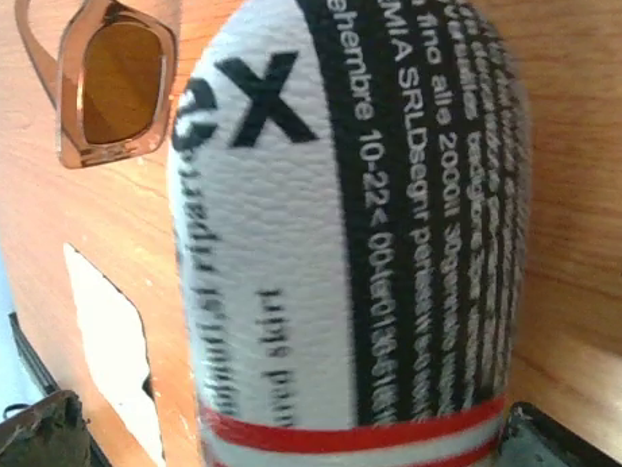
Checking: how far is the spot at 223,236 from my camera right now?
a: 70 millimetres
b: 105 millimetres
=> a: 70 millimetres
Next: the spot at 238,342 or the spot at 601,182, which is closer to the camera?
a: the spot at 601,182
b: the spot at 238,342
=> b: the spot at 238,342
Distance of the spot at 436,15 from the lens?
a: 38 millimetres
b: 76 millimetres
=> b: 76 millimetres
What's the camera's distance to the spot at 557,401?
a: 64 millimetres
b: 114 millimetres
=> b: 114 millimetres
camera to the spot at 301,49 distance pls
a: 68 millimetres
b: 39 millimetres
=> a: 68 millimetres
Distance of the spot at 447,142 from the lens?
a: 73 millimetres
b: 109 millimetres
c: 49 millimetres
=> a: 73 millimetres
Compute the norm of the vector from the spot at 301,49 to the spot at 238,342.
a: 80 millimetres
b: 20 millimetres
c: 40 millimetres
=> c: 40 millimetres
